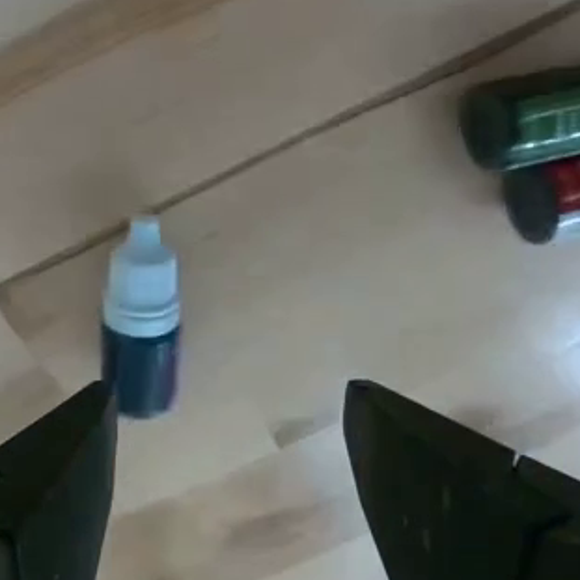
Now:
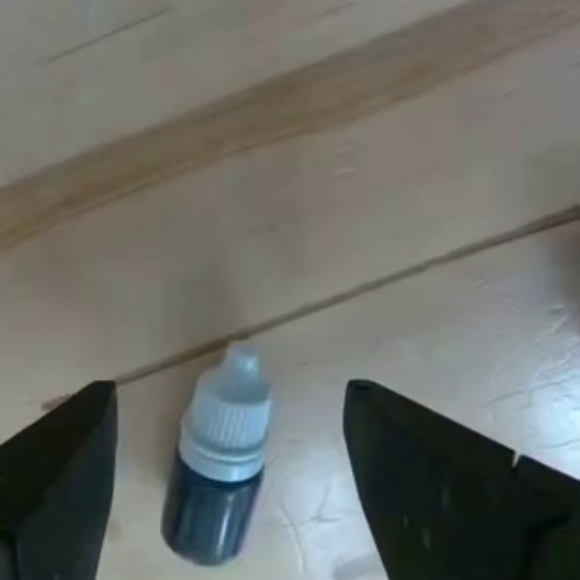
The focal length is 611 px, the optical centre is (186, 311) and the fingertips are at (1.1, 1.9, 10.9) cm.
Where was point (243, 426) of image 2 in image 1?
[154, 285]
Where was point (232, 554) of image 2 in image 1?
[165, 408]
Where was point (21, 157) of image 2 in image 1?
out of view
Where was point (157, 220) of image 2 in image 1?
[55, 114]
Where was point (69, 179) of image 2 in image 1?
out of view
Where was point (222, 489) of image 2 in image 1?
[146, 346]
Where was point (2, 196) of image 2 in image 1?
out of view
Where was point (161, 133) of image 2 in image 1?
[46, 33]
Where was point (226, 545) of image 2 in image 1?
[158, 399]
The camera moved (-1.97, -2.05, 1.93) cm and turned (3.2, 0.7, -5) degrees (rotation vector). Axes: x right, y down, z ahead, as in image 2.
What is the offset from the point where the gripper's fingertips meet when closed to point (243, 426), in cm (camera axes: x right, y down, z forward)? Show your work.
Same point in image 1: (154, 285)
Lens distortion: small
Corrected for the turn = (154, 285) rotated by (-3.2, -0.7, 5) degrees = (147, 316)
Parallax in y = 316 - 426 = -110 px
Pixels from centre = 316 - 311 = 5 px
Depth = (focal length · move down - pixels from centre · move ahead) / parallax = (611 · (-2.05) - 5 · 1.93) / (-110) = (-1252.55 - 9.65) / (-110) = -1262.2 / (-110) = 11.5 cm
Right of the camera = (x - centre x) · depth / focal length = (243 - 186) · 11.5 / 611 = 1.1 cm
Down from the camera = (y - centre y) · depth / focal length = (426 - 311) · 11.5 / 611 = 2.2 cm
Offset = (right, down, depth) - fingertips = (1.1, 2.2, 11.5) - (1.1, 1.9, 10.9) = (0.0, 0.3, 0.6) cm
Between the fingers? yes
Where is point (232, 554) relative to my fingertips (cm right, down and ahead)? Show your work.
Same point in image 1: (165, 408)
Lens distortion: small
Corrected for the turn = (165, 408) rotated by (-3.2, -0.7, 5) degrees = (147, 441)
Parallax in y = 441 - 554 = -113 px
Pixels from centre = 441 - 311 = 130 px
Depth = (focal length · move down - pixels from centre · move ahead) / parallax = (611 · (-2.05) - 130 · 1.93) / (-113) = (-1252.55 - 250.9) / (-113) = -1503.45 / (-113) = 13.3 cm
Right of the camera = (x - centre x) · depth / focal length = (232 - 186) · 13.3 / 611 = 1.0 cm
Down from the camera = (y - centre y) · depth / focal length = (554 - 311) · 13.3 / 611 = 5.3 cm
Offset = (right, down, depth) - fingertips = (1.0, 5.3, 13.3) - (1.1, 1.9, 10.9) = (-0.1, 3.4, 2.4) cm
Between the fingers? no
